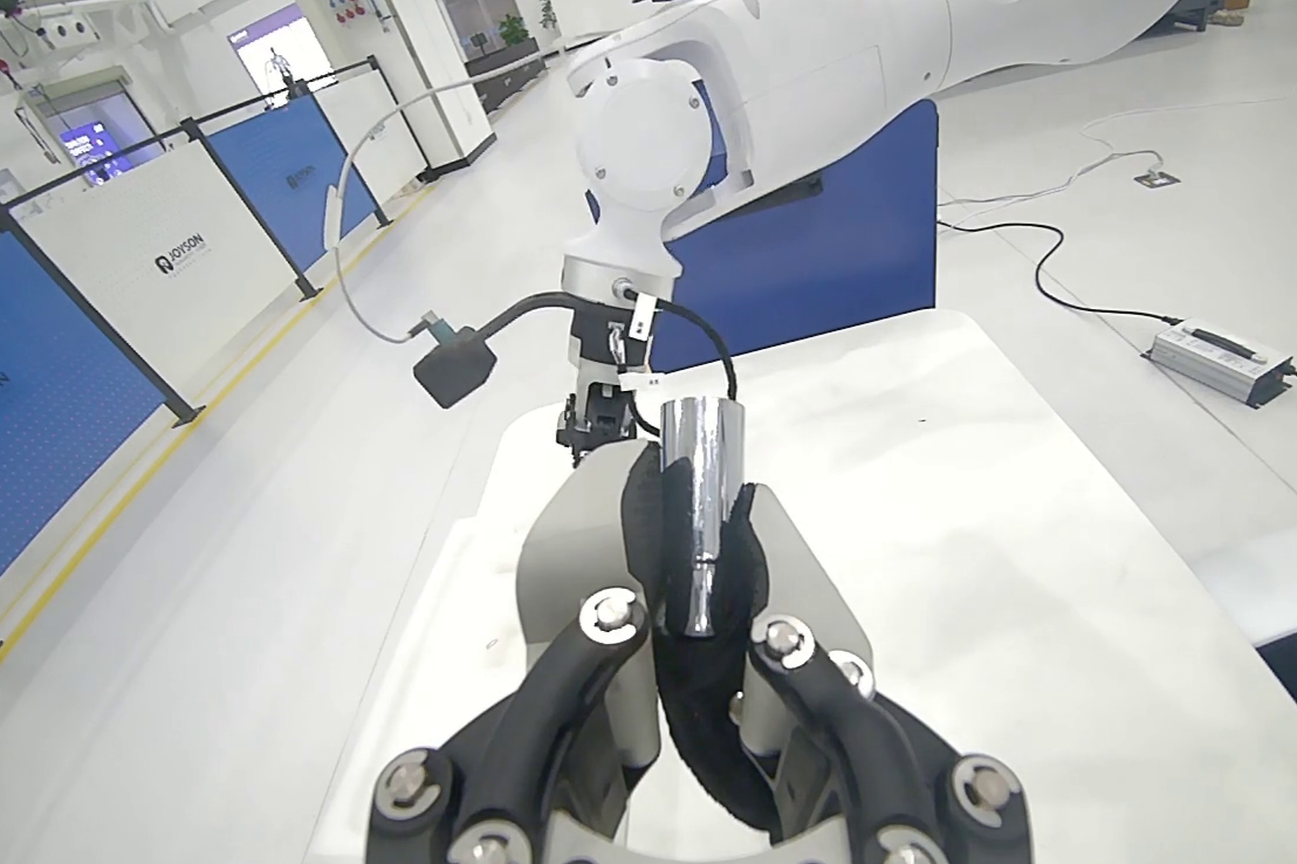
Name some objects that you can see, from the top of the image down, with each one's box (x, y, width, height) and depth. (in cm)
- white partition panel: [314, 71, 113, 132]; 455.4 cm
- blue partition panel: [208, 96, 168, 173]; 374.2 cm
- blue partition panel: [652, 100, 287, 271]; 68.8 cm
- white partition panel: [27, 145, 268, 245]; 281.4 cm
- silver power adapter: [1145, 320, 147, 89]; 116.3 cm

